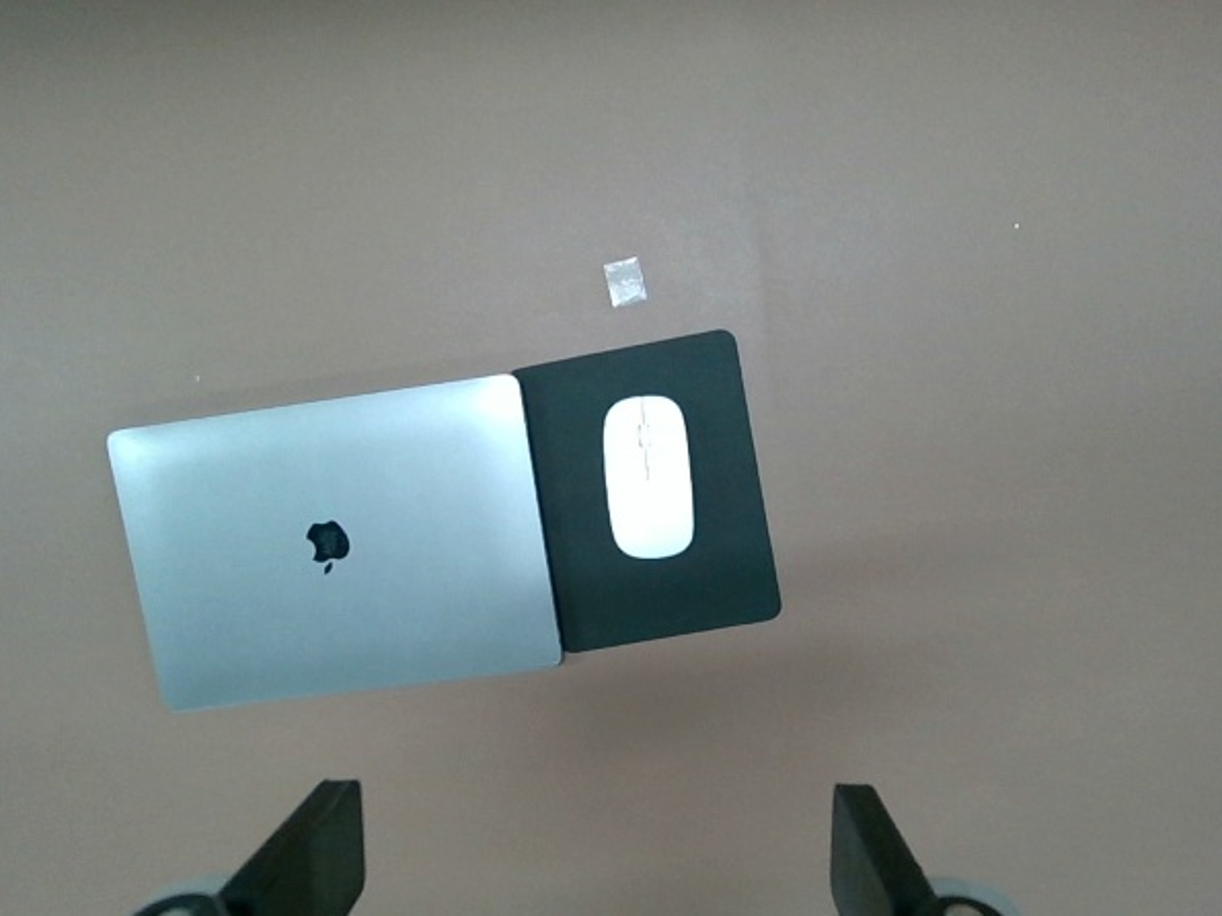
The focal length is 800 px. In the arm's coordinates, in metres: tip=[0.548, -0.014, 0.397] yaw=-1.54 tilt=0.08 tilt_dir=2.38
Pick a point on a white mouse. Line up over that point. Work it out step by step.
White mouse: at (652, 477)
Where the gripper would land: (669, 506)
Offset right in the picture ≈ -0.012 m
Offset up in the picture ≈ 0.021 m
Picture right, in the arm's axes = (cos(yaw), sin(yaw)) = (cos(-1.54), sin(-1.54)) = (0.031, -1.000)
Picture up, in the arm's axes = (-sin(yaw), cos(yaw)) = (1.000, 0.031)
Move = offset right · picture right + offset up · picture up = -0.012 · (0.031, -1.000) + 0.021 · (1.000, 0.031) = (0.021, 0.013) m
Target = tip + move = (0.548, -0.014) + (0.021, 0.013) = (0.569, -0.001) m
Length of the move = √(0.021² + 0.013²) = 0.025 m
Lined up to begin with (within 0.02 m)? 0.025 ≥ 0.02, so no
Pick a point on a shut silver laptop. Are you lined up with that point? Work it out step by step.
Shut silver laptop: at (337, 547)
Where the gripper would land: (669, 506)
Offset right in the picture ≈ -0.234 m
Offset up in the picture ≈ -0.024 m
Picture right, in the arm's axes = (cos(yaw), sin(yaw)) = (cos(-1.54), sin(-1.54)) = (0.031, -1.000)
Picture up, in the arm's axes = (-sin(yaw), cos(yaw)) = (1.000, 0.031)
Move = offset right · picture right + offset up · picture up = -0.234 · (0.031, -1.000) + (-0.024) · (1.000, 0.031) = (-0.031, 0.233) m
Target = tip + move = (0.548, -0.014) + (-0.031, 0.233) = (0.517, 0.219) m
Length of the move = √((-0.031)² + 0.233²) = 0.235 m
Lined up (within 0.02 m)? 0.235 ≥ 0.02, so no
